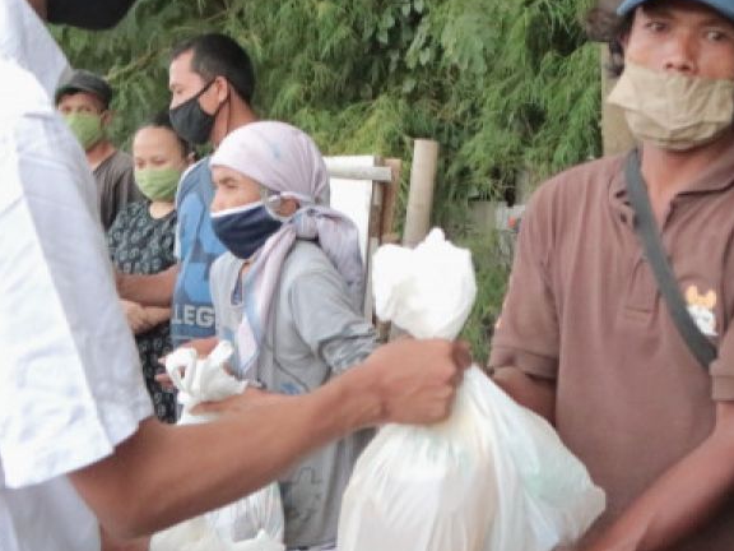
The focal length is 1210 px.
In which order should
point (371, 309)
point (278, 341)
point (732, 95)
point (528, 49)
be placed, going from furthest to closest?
point (528, 49), point (371, 309), point (278, 341), point (732, 95)

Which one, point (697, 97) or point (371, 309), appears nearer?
point (697, 97)

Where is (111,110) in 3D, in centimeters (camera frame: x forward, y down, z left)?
(693, -95, 147)

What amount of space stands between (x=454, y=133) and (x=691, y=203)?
488cm

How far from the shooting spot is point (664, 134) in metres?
2.03

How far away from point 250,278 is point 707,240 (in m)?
1.55

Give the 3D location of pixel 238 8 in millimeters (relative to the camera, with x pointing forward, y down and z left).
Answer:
(7213, -1610, 772)

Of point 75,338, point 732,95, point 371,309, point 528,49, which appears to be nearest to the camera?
point 75,338

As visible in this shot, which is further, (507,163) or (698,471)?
(507,163)

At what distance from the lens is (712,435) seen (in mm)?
1899

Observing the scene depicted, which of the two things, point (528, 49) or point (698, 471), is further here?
point (528, 49)

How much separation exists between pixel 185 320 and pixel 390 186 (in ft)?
3.64

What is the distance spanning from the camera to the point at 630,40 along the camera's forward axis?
7.10 feet

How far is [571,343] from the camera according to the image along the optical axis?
83.4 inches

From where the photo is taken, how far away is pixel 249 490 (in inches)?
54.3

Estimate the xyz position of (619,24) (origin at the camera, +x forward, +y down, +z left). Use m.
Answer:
(2.27, -0.47, -0.48)

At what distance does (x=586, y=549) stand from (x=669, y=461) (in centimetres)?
22

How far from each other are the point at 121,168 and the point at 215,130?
2.93 feet

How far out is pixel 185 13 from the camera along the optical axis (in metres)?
7.36

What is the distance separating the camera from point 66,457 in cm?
119

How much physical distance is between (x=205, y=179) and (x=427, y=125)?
3218mm

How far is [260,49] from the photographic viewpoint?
7137 millimetres

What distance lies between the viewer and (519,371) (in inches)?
87.0
